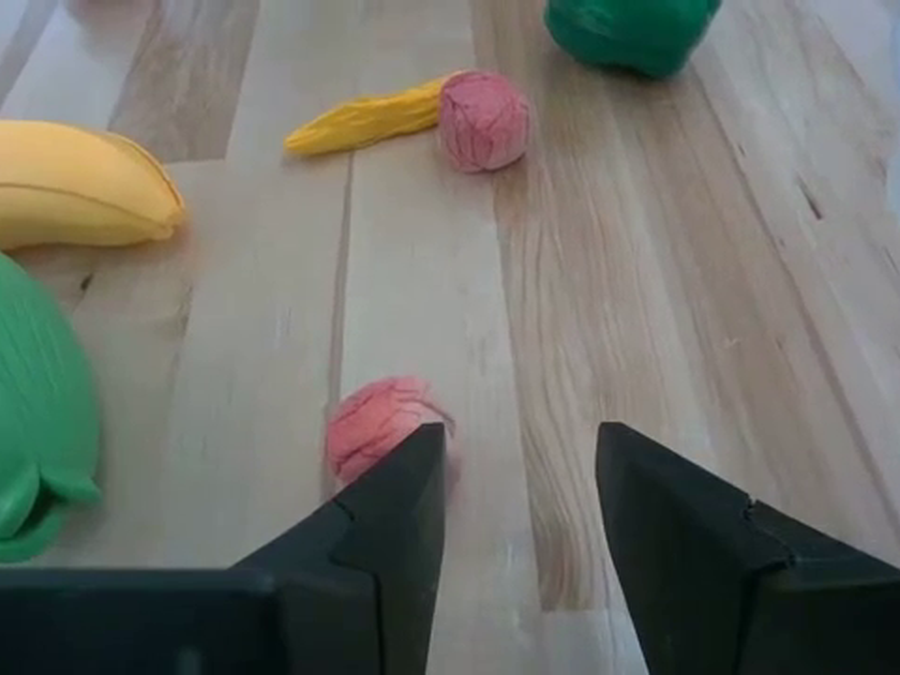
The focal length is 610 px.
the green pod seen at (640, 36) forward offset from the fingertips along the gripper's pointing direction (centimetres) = 12.1
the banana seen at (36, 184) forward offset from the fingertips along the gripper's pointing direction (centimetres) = 7.0
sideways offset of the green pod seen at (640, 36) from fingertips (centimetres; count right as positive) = 4.5
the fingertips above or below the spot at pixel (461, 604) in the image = above
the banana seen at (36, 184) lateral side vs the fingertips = left
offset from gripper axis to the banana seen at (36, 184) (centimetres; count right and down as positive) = (-12.6, -3.8)
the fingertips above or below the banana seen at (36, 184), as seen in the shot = below
